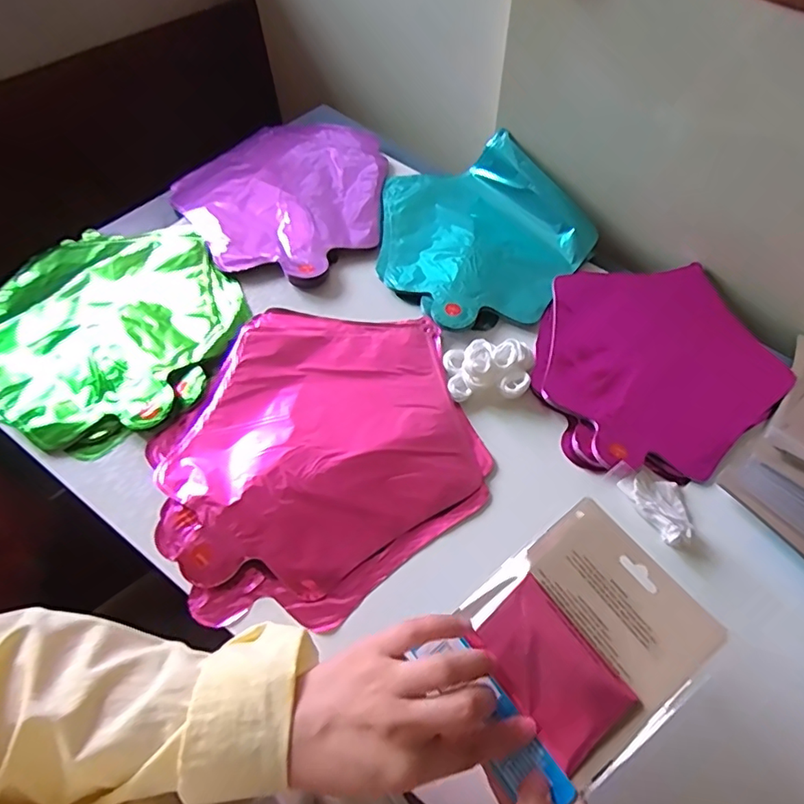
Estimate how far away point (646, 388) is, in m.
0.51
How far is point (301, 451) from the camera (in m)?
0.43
